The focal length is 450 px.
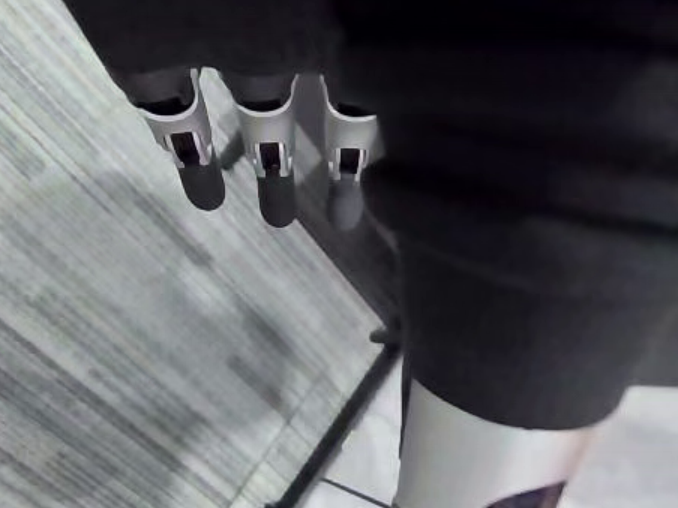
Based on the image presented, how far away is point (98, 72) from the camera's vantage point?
599 mm

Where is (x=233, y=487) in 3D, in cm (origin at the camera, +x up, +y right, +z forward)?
(-34.0, -15.3, 64.8)

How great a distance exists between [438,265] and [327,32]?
35mm

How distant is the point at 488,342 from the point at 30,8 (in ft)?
2.282

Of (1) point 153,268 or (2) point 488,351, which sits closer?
(2) point 488,351

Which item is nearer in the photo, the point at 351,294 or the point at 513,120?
the point at 513,120

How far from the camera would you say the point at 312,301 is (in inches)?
29.32

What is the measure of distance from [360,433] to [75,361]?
395mm

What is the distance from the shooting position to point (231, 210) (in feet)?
2.244

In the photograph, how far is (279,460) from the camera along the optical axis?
2.264ft

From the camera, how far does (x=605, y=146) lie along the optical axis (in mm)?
46

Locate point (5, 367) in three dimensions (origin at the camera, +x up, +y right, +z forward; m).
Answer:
(-0.129, -0.375, 0.526)

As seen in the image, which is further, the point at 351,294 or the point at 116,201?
the point at 351,294

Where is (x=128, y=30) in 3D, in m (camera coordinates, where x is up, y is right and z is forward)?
(0.036, -0.034, 0.078)

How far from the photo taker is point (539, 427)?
6.0 centimetres

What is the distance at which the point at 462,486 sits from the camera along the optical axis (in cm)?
6.9

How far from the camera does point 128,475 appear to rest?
0.579 m

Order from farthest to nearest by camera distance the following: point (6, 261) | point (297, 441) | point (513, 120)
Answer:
1. point (297, 441)
2. point (6, 261)
3. point (513, 120)

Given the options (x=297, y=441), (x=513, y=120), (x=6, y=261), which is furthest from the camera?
(x=297, y=441)

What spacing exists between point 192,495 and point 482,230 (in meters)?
0.690

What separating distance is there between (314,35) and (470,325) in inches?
1.81

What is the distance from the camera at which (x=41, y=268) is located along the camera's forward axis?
1.817 ft

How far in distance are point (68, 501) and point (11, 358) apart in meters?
0.183
